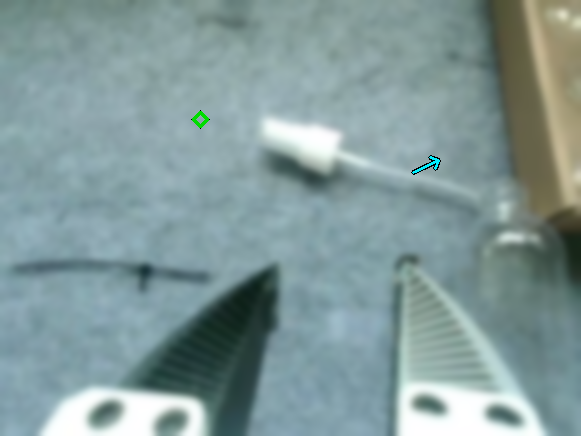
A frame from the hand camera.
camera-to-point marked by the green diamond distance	9.2 inches
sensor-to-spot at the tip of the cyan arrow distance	8.2 inches
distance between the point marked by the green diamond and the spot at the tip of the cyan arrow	5.2 inches
